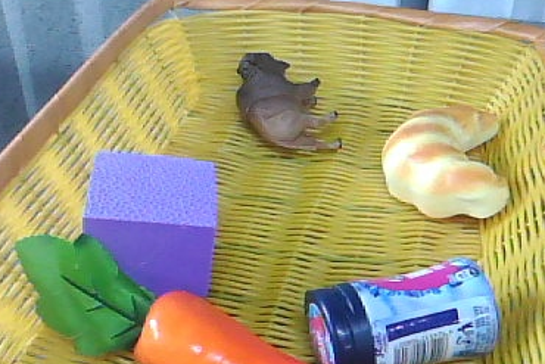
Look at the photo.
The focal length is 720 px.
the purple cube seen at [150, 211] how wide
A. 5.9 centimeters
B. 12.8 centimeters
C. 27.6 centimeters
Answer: A. 5.9 centimeters
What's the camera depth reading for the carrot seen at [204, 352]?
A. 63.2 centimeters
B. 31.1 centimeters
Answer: B. 31.1 centimeters
